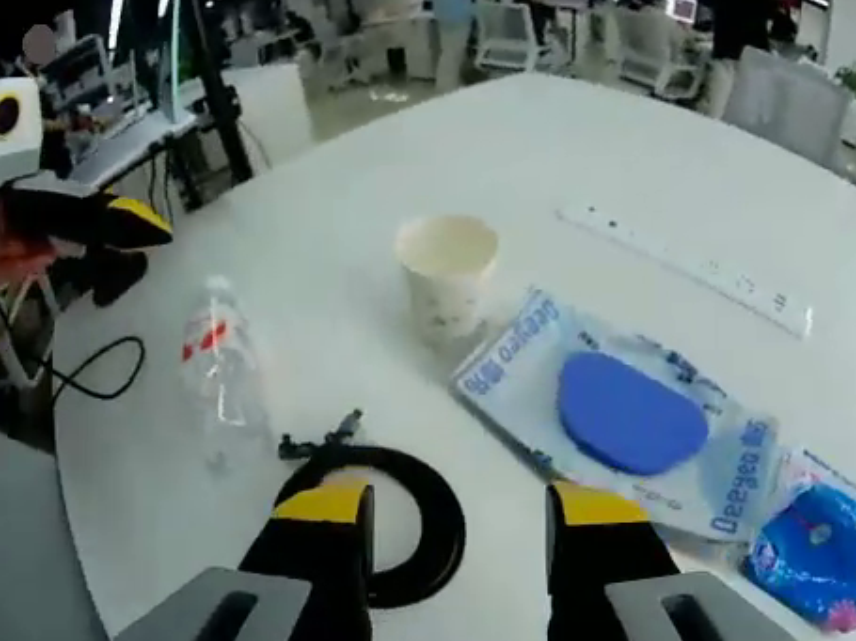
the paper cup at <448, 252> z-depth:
27 cm
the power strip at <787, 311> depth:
28 cm
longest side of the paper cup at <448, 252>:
9 cm
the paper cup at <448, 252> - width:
6 cm
